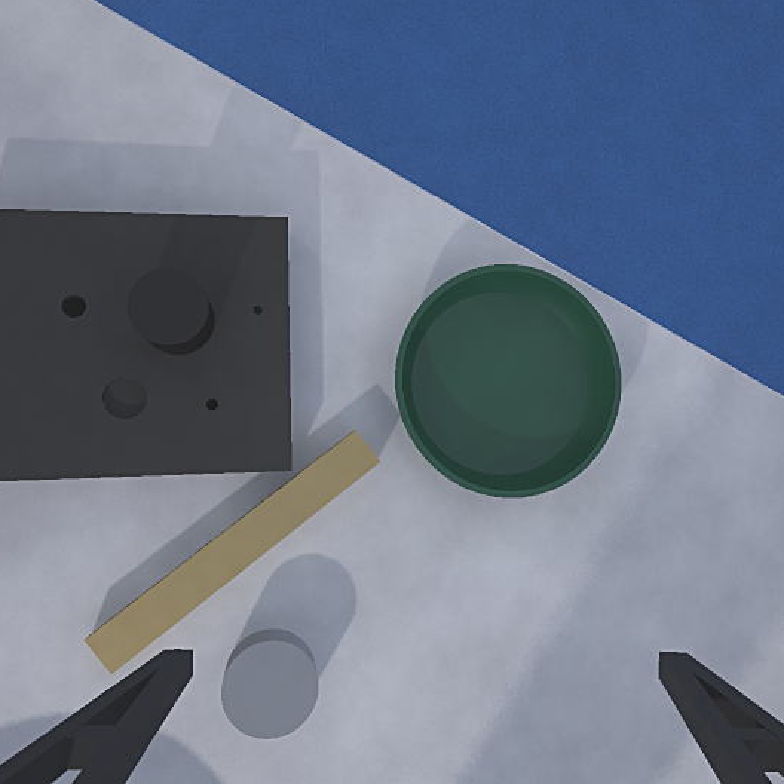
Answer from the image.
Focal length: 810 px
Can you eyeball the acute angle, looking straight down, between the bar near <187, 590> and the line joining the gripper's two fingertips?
39 deg
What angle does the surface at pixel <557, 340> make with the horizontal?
0 deg
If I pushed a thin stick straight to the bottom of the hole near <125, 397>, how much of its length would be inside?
0.5 cm
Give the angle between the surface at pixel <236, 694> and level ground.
0 deg
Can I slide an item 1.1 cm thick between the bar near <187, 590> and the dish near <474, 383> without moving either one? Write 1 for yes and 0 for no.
1
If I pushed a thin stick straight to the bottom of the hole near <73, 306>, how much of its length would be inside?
1.7 cm
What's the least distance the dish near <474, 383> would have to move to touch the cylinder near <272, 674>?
11.6 cm
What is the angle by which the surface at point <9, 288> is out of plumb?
90 deg
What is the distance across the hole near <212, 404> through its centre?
0.6 cm
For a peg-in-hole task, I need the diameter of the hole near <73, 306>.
1.2 cm
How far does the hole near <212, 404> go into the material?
0.9 cm
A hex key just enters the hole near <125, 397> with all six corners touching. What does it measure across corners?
2.2 cm
